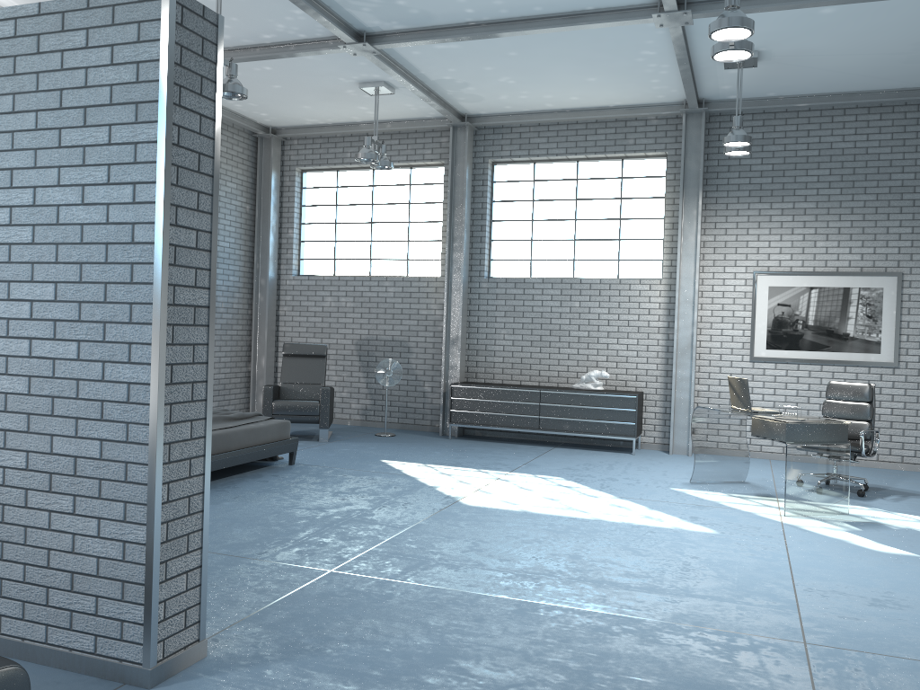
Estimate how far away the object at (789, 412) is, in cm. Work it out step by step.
Edge pixels: (775, 416), (807, 416)
Actual size ≈ 25.1 cm
Size in pixels = 807 - 775 = 32 px
Focal length ≈ 800 px
Depth = focal length × actual size / size in pixels = 800 × 25.1 / 32 = 627.5 cm
